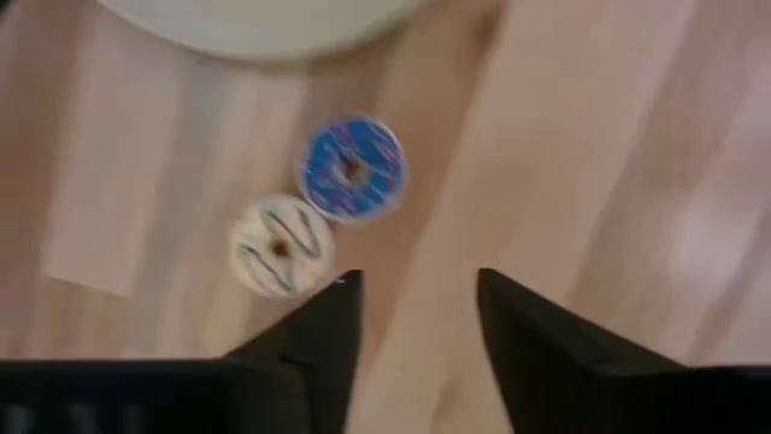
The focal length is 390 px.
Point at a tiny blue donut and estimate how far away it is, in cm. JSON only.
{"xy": [352, 176], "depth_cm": 17.5}
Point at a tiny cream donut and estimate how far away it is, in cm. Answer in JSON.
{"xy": [282, 242], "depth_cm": 19.4}
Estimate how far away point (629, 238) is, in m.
0.212
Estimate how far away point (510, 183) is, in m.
0.199
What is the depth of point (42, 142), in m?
0.173
